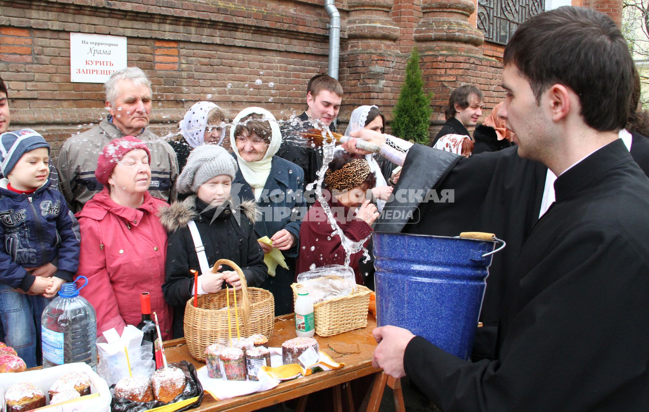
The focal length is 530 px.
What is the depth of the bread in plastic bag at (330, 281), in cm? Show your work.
Endpoints: (298, 283), (352, 268)
True span ≈ 33.7 cm
Span in pixels = √((352 - 298)² + (283 - 268)²) = 56 px
Distance from the camera = focal length × true span / span in pixels = 530 × 33.7 / 56 = 318.9 cm
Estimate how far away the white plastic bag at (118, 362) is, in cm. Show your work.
Endpoints: (96, 368), (155, 363)
True span ≈ 26.1 cm
Span in pixels = √((155 - 96)² + (368 - 363)²) = 59 px
Distance from the camera = focal length × true span / span in pixels = 530 × 26.1 / 59 = 234.5 cm
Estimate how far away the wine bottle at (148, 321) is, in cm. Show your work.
Endpoints: (142, 292), (154, 359)
True span ≈ 32.5 cm
Span in pixels = √((154 - 142)² + (359 - 292)²) = 68 px
Distance from the camera = focal length × true span / span in pixels = 530 × 32.5 / 68 = 253.3 cm
